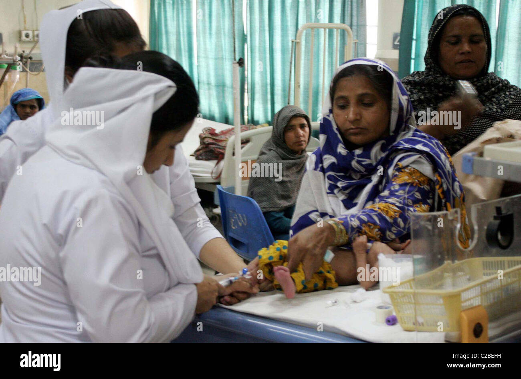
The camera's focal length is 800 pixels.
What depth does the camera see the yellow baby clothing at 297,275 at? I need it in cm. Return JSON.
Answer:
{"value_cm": 206.9}
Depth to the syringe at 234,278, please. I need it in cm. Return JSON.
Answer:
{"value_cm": 210.4}
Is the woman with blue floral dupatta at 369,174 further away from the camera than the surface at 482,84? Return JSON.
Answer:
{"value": false}
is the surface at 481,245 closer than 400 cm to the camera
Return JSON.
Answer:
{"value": true}
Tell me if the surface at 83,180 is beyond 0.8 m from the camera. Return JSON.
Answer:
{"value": true}
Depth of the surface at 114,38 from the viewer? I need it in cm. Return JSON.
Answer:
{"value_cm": 207.4}
